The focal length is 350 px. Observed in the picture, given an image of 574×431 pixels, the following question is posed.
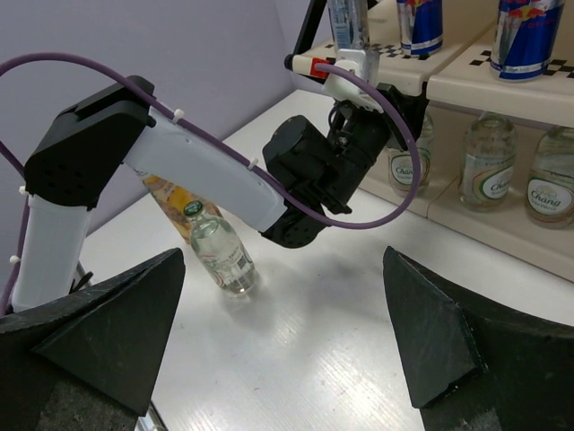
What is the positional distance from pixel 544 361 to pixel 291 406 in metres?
0.417

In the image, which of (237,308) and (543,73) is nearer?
(543,73)

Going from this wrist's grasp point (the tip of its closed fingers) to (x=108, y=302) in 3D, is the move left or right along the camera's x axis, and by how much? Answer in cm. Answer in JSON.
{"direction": "left", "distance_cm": 4.3}

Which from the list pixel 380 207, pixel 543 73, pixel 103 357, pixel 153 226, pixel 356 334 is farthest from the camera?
pixel 153 226

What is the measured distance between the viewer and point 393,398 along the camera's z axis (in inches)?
15.31

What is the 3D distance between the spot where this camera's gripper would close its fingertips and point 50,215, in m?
0.293

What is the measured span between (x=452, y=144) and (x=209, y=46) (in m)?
0.572

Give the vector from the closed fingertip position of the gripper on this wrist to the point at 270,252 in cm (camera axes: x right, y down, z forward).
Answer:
(-3.5, 4.6, 44.3)

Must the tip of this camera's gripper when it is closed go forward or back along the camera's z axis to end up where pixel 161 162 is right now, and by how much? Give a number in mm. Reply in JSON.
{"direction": "forward", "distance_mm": 185}

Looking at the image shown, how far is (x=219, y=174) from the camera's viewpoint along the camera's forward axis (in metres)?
0.358

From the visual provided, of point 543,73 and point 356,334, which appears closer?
point 543,73

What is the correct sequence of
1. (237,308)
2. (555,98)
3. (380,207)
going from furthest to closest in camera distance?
1. (380,207)
2. (237,308)
3. (555,98)

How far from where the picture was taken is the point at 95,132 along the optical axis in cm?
29.1

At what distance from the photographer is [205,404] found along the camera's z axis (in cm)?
44.2

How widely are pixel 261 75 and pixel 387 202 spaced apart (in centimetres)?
53.6

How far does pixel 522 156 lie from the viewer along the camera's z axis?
1.797ft

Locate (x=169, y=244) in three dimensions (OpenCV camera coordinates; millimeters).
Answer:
(-241, 59, 680)

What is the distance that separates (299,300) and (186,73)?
0.581 m

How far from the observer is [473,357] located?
0.072m

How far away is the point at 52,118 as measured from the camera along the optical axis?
0.656 meters

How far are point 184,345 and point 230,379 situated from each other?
10.0 cm

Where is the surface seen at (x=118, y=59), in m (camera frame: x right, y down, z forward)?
(-0.348, -0.305, 0.691)

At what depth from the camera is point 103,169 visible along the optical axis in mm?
313

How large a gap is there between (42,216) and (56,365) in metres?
0.323

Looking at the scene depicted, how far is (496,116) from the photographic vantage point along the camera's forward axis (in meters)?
0.418

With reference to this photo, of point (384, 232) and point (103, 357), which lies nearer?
point (103, 357)

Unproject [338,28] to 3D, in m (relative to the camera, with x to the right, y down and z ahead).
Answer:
(0.061, -0.257, 0.485)
